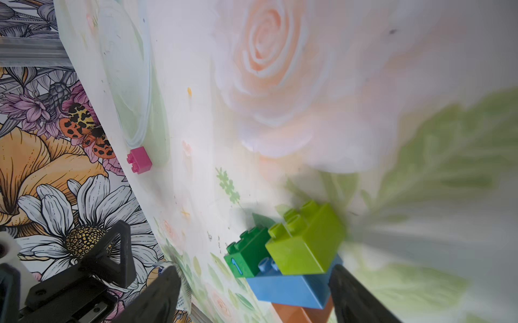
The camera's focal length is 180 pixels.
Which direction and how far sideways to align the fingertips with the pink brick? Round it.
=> Left by 19 centimeters
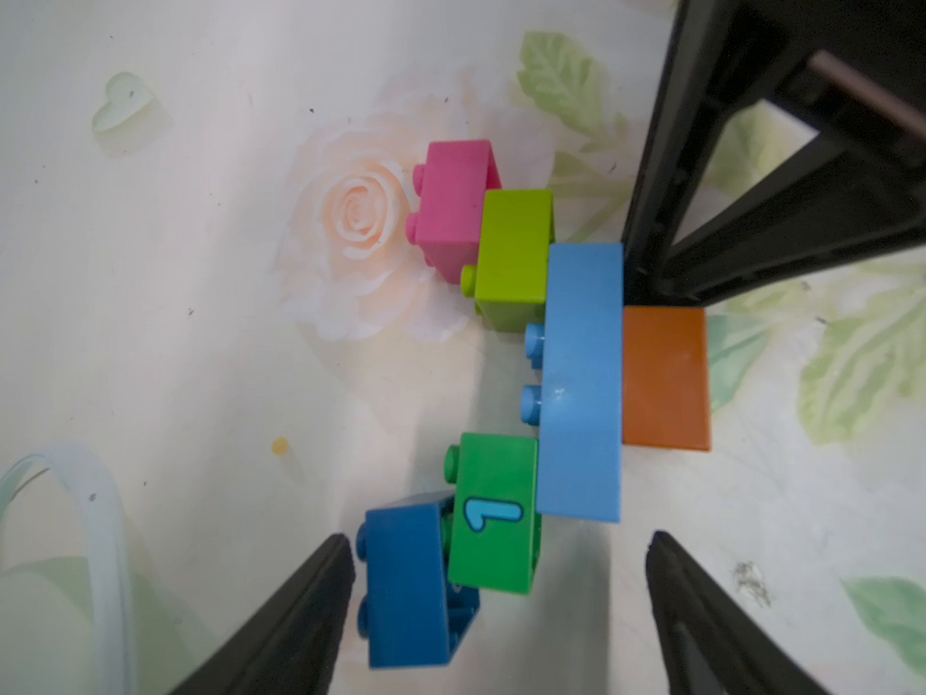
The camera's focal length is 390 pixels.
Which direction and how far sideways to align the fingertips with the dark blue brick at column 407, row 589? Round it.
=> Left by 2 centimeters
